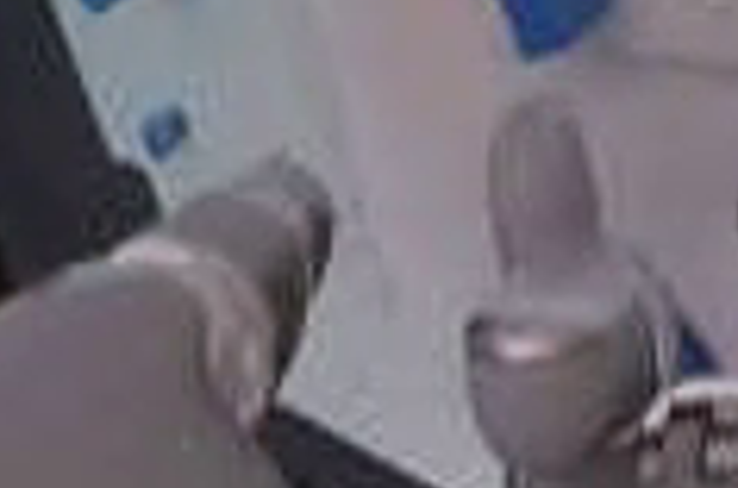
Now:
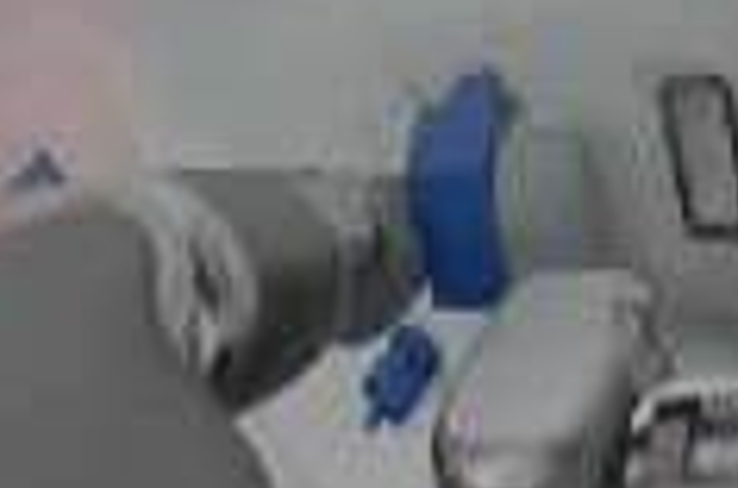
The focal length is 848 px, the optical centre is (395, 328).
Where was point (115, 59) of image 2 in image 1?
out of view
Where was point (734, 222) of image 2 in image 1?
out of view
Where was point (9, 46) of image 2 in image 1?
out of view
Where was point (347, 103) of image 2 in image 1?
out of view
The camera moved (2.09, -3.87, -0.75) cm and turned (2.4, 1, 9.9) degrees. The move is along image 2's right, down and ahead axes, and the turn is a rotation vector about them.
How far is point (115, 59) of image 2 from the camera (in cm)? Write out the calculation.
Same point in image 1: out of view, so can't triangulate
Estimated depth: about 20.3 cm
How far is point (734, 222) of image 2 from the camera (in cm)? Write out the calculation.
Same point in image 1: out of view, so can't triangulate
Estimated depth: about 12.7 cm
